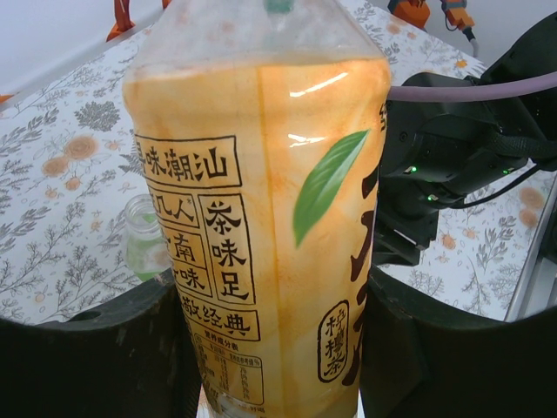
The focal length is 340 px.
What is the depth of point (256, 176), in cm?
6.9
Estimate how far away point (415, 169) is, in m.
0.22
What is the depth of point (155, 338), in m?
0.08
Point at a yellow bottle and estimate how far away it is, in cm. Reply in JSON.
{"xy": [261, 209], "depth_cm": 7.2}
